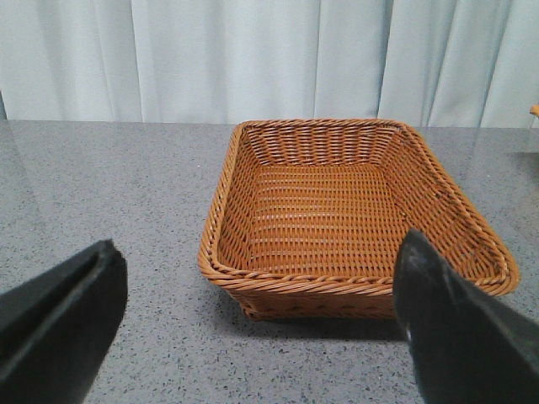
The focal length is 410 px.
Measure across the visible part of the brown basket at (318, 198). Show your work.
Actual size ≈ 24.4 cm
Edges: (206, 221), (481, 215)
Size in the image = sqrt((481 - 206)^2 + (221 - 215)^2) = 275 px
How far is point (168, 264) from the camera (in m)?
0.409
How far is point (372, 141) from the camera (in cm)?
58.2
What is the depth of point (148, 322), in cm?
34.4
